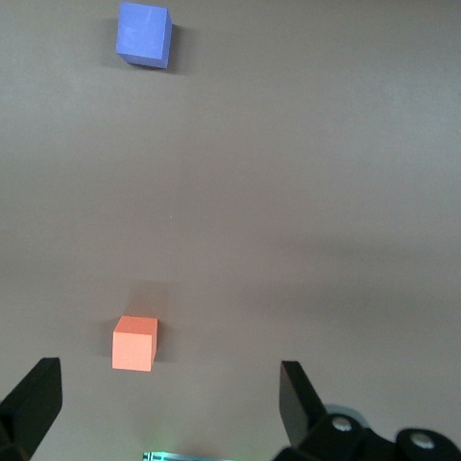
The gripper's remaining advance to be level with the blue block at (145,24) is 33.2 cm.
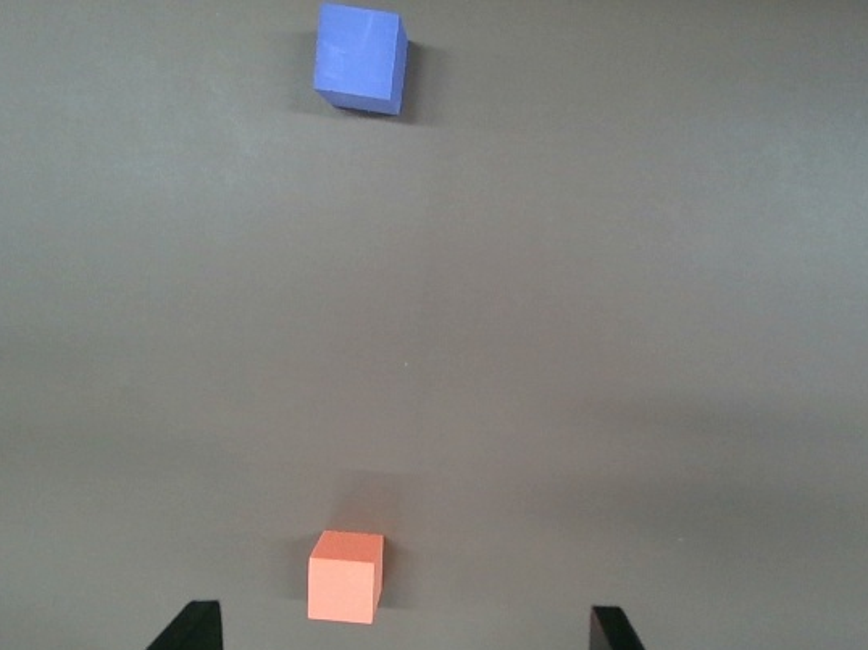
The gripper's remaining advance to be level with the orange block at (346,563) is 39.2 cm.
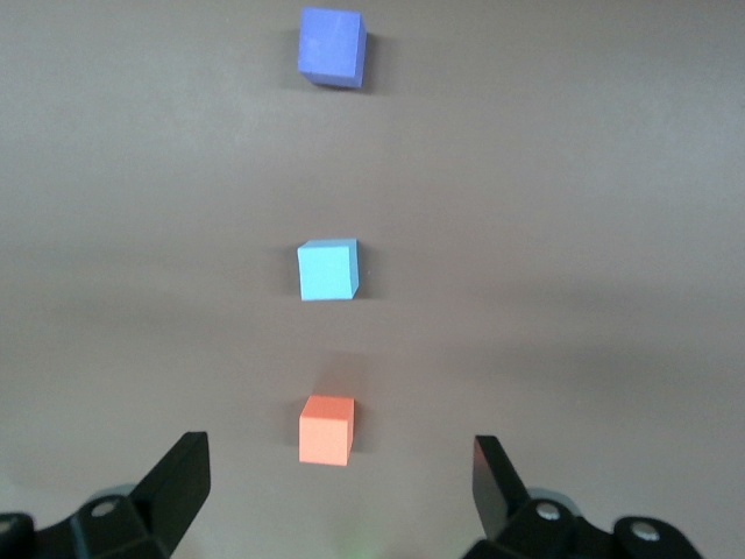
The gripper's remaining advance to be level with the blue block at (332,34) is 31.7 cm.
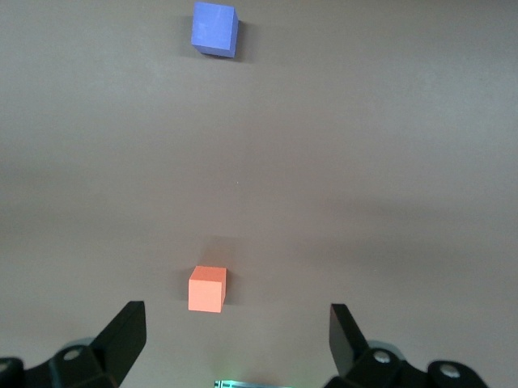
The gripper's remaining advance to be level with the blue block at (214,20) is 33.2 cm.
